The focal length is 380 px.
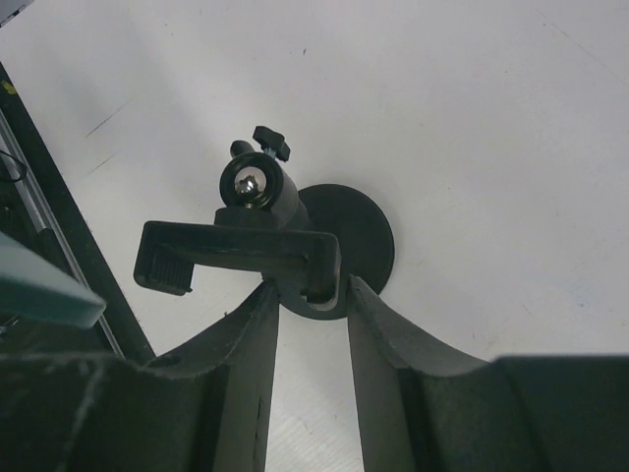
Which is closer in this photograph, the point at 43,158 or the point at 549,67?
the point at 549,67

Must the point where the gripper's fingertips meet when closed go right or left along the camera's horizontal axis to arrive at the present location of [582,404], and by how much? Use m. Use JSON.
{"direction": "right", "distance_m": 0.023}

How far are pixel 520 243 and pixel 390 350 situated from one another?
0.846ft

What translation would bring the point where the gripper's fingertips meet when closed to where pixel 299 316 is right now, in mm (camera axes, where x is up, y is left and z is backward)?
(-44, 12, -166)

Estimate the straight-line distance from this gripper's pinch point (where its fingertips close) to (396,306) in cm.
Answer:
16.9

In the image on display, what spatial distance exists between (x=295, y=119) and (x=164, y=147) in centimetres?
13.3

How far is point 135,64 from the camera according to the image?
0.405 m

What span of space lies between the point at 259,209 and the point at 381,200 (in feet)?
0.634

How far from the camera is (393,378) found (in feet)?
0.209

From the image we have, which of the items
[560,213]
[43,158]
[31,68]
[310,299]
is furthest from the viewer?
[31,68]

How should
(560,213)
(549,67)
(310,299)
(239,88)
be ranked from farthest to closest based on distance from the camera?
1. (239,88)
2. (549,67)
3. (560,213)
4. (310,299)

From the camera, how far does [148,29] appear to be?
1.352ft

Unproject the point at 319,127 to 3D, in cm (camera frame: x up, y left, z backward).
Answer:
(10.3, -0.4, -34.7)

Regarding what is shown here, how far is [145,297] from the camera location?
345 mm

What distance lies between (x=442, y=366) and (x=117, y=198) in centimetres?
38.1

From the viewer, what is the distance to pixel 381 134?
0.334 metres

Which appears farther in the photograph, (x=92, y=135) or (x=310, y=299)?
(x=92, y=135)

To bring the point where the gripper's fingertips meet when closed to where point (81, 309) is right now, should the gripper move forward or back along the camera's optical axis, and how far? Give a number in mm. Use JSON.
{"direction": "back", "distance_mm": 54}

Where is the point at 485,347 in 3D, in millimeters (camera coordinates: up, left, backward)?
(-79, -126, -283)

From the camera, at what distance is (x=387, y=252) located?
30.2cm

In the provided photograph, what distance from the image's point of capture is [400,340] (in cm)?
8.6

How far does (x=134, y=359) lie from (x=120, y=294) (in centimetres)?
6.1

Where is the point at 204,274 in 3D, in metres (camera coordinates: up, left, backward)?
(-0.030, 0.098, -0.339)

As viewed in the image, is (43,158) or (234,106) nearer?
(234,106)

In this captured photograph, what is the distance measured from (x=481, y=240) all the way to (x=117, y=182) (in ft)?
1.117

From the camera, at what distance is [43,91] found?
0.422m

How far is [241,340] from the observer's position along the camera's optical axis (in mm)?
88
